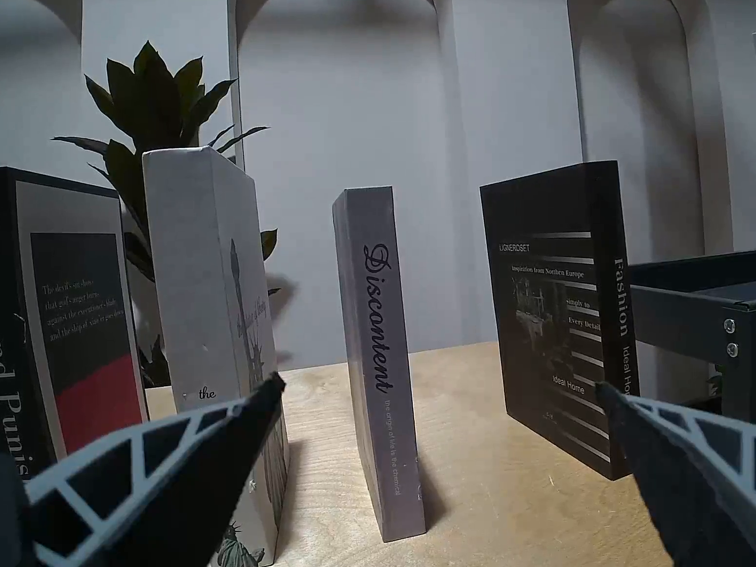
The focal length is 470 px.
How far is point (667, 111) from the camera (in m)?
2.214
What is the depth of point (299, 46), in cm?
173.9
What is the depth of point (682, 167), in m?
2.245
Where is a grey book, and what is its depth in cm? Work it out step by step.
Location: (371, 295)
Opposite edges: (361, 188), (395, 539)
Size in pixels = √((395 - 361)² + (539 - 188)²) = 353 px
Real size ≈ 23.8 cm
Distance from the camera = focal length · real size / size in pixels = 470 · 23.8 / 353 = 31.7 cm
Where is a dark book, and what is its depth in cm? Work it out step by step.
Location: (554, 225)
Opposite edges: (548, 171), (579, 459)
Size in pixels = √((579 - 548)² + (459 - 171)²) = 290 px
Real size ≈ 24.6 cm
Distance from the camera = focal length · real size / size in pixels = 470 · 24.6 / 290 = 39.9 cm
